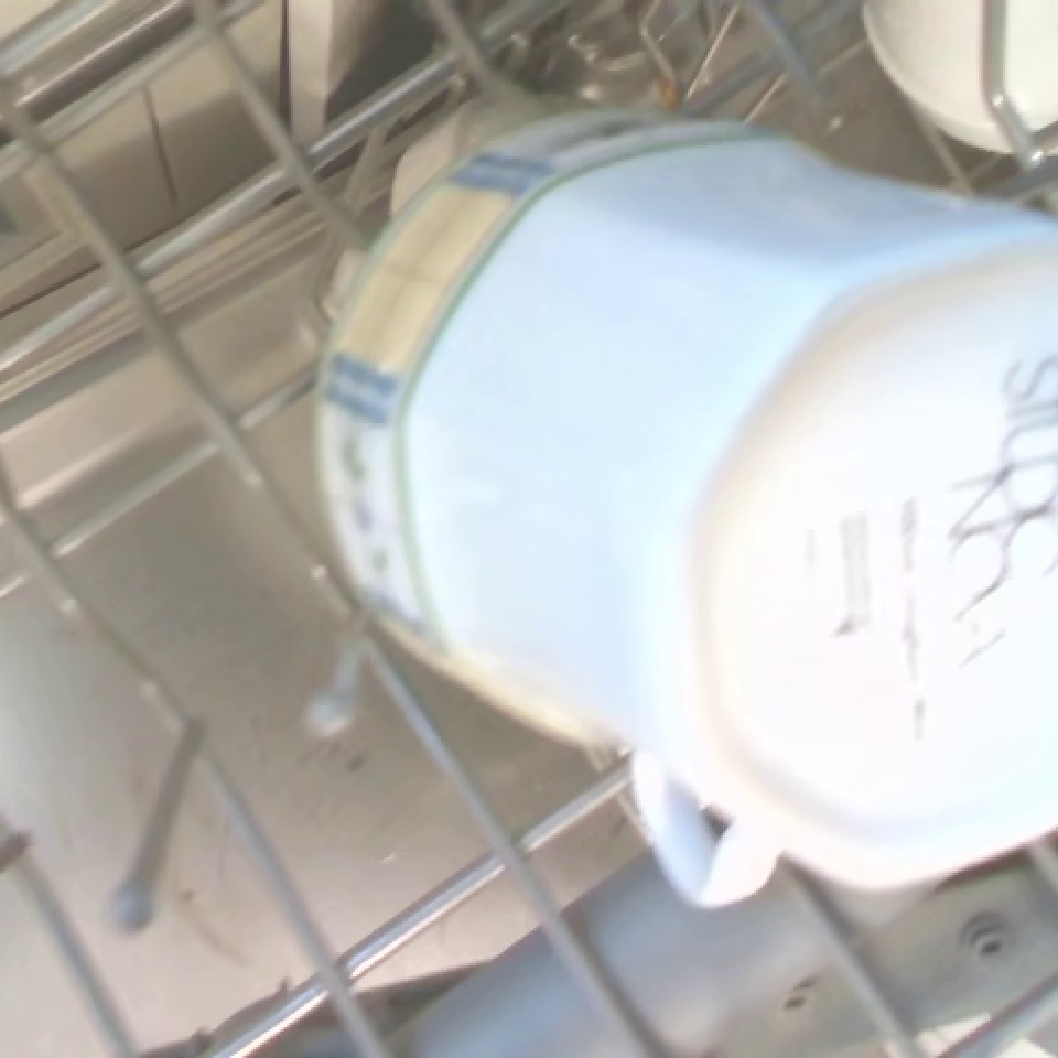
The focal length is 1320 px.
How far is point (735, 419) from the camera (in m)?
0.111
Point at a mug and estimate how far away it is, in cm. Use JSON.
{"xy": [724, 486], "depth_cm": 11.1}
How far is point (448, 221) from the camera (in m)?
0.162
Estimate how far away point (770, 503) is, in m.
0.114
